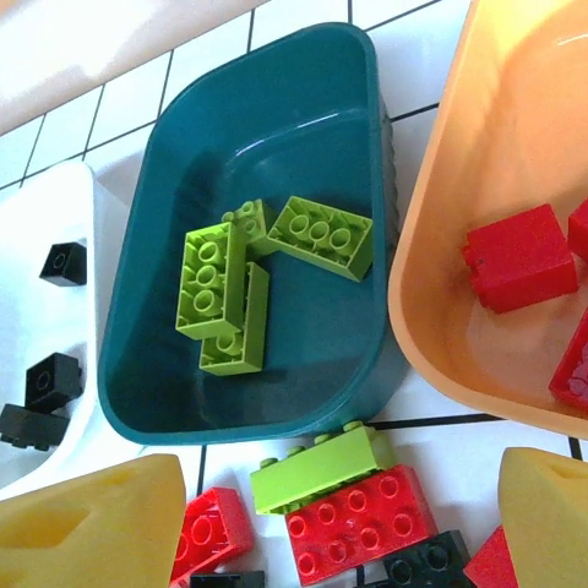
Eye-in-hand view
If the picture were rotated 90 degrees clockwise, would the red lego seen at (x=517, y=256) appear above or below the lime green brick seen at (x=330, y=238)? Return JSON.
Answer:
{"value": "below"}
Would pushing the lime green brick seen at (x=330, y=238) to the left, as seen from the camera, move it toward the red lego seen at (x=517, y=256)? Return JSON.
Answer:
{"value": "no"}
